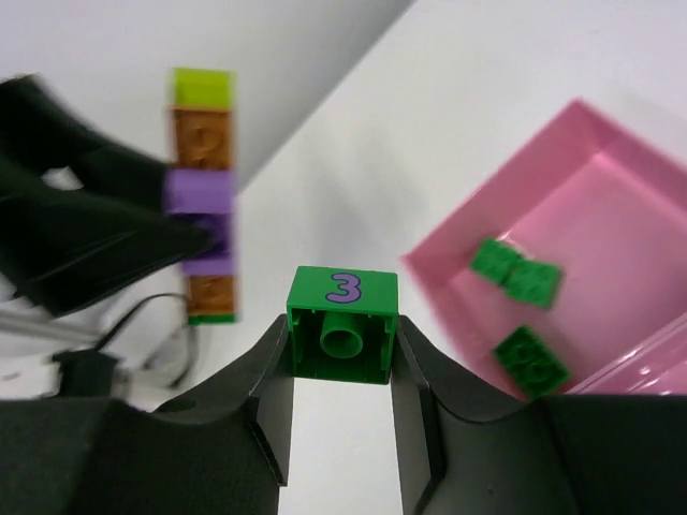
Longest side of the purple lego at (194, 192) — how long?
Answer:
34 millimetres
How about the brown lego at (201, 131), does it exceed 50 millimetres across?
Answer:
nope
i wonder if the green brick at (341, 311) is wider than 20 millimetres
Answer:
yep
Can you see whether the green brick at (341, 311) or the brown lego at (201, 131) is farther from the camera?
Answer:
the brown lego
